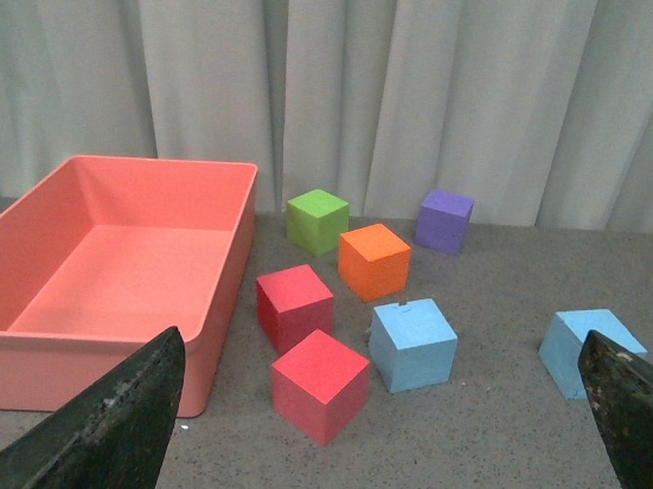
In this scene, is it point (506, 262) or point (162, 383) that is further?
point (506, 262)

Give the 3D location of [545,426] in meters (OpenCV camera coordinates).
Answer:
(0.197, 0.164, 0.414)

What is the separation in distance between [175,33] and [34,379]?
0.45 meters

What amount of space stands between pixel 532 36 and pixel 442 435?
0.49 m

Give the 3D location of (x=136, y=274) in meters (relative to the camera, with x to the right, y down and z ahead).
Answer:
(-0.231, 0.036, 0.578)

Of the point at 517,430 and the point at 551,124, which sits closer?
the point at 517,430

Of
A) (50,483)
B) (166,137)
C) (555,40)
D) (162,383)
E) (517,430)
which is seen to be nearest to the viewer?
(50,483)

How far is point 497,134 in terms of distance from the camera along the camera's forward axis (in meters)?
0.65

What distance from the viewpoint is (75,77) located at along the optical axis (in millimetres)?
625

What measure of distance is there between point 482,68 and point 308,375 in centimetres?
46.6

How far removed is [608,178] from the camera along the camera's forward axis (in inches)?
26.53

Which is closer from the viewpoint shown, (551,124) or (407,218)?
(551,124)

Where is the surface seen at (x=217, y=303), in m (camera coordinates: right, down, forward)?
(-0.096, 0.053, 0.420)

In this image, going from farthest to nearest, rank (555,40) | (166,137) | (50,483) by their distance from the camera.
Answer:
(166,137) > (555,40) > (50,483)

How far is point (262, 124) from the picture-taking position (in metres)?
0.67

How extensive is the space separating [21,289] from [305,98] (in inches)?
15.81

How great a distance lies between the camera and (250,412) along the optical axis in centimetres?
41.5

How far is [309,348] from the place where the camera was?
40.4 cm

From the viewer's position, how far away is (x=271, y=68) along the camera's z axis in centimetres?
63.8

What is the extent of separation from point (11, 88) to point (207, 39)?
302 millimetres

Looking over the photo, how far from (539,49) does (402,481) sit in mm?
529

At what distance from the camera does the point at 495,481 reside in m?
0.37

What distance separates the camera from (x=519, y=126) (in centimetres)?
64.1
